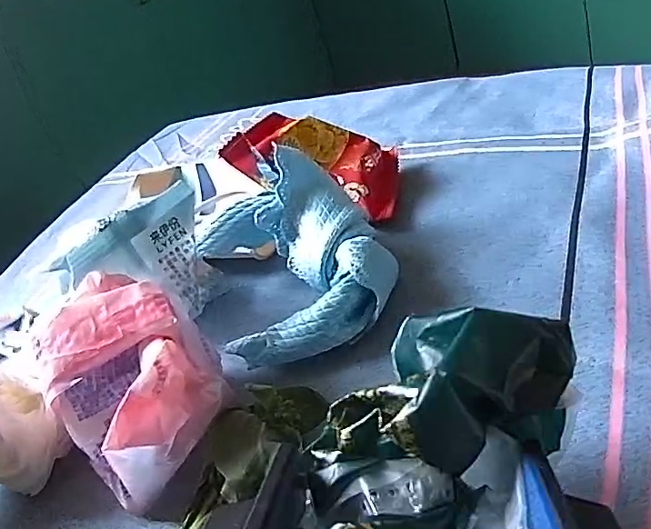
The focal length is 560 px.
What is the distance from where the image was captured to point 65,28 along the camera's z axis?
90.2cm

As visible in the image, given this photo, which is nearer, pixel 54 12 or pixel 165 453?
pixel 165 453

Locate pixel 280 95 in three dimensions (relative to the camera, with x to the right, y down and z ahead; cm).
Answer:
(-14.0, -48.7, 157.4)

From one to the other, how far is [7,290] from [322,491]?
1.231 ft

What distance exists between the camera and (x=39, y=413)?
0.201 meters

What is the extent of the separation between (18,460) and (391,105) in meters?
0.344

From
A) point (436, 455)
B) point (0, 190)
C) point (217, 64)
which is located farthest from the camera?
point (217, 64)

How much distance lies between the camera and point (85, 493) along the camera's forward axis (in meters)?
0.198

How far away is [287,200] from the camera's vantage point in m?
0.242

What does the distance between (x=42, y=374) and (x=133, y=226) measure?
67 millimetres

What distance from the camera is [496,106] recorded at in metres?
0.364

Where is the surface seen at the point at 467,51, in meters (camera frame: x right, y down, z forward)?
(0.432, -0.691, 1.664)

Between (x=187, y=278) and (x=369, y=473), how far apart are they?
0.145m

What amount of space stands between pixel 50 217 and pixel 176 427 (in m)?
0.881

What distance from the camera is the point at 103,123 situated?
100.9cm

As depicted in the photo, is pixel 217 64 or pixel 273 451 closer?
pixel 273 451

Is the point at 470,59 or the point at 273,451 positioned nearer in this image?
the point at 273,451

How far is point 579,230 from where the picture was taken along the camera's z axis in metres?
0.232

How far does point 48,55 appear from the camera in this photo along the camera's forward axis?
87.7cm

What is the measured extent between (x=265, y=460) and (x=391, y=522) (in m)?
0.067

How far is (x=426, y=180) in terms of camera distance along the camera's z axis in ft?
1.008

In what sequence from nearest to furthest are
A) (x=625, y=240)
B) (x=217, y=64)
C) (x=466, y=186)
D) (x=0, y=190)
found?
(x=625, y=240)
(x=466, y=186)
(x=0, y=190)
(x=217, y=64)

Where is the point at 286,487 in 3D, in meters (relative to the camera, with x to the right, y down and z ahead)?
(-0.008, 0.041, 0.099)
